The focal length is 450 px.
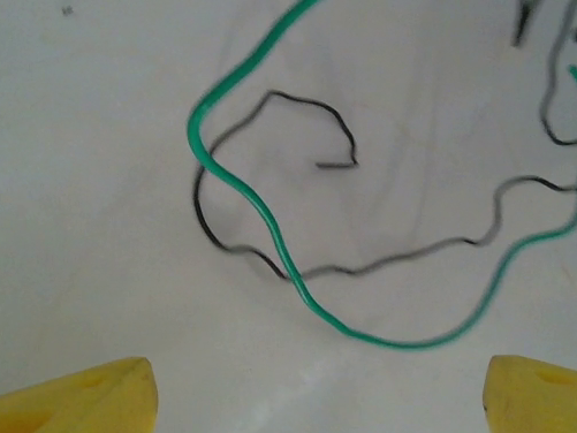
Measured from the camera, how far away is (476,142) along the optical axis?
0.230 metres

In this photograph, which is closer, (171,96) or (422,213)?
(171,96)

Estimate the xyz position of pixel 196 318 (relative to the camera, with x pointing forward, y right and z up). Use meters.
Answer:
(0.151, -0.030, -0.033)

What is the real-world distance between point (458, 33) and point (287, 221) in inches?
5.80

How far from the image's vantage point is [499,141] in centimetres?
23.9

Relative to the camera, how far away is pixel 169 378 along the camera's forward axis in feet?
0.474

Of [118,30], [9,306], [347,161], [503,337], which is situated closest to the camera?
[9,306]

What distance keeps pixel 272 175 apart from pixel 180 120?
3.8 centimetres

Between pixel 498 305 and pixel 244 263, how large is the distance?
0.461ft

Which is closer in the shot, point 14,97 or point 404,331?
point 14,97

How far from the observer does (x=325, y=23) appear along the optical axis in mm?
190

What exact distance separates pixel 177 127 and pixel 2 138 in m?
0.050

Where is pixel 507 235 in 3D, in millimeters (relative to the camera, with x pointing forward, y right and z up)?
(234, 116, -10)

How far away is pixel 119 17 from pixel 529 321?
23.7cm

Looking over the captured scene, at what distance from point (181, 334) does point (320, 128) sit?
0.094 m

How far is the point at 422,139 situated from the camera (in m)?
0.211

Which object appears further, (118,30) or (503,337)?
(503,337)

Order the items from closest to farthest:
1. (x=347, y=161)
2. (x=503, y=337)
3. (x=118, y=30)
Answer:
(x=118, y=30)
(x=347, y=161)
(x=503, y=337)

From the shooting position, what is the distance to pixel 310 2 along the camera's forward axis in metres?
0.187

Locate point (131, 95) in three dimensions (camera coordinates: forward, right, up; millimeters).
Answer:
(148, -50, 39)

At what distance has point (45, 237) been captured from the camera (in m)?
0.132

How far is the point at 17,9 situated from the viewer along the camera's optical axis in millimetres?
135

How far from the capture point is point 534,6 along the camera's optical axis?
10.74 inches
